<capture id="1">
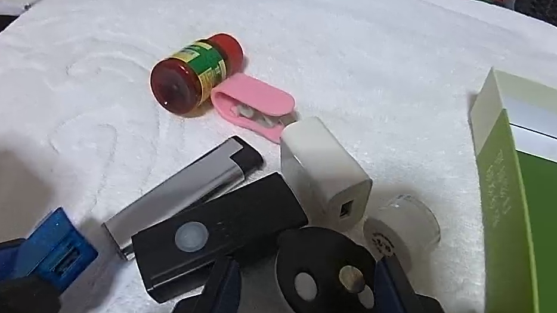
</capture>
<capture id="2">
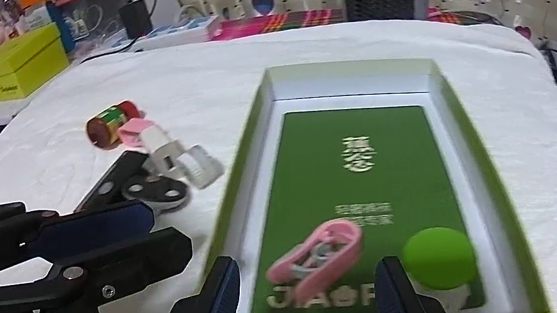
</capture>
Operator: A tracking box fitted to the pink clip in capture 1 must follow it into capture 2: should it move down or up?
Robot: down
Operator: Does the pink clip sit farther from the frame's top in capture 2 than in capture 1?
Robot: yes
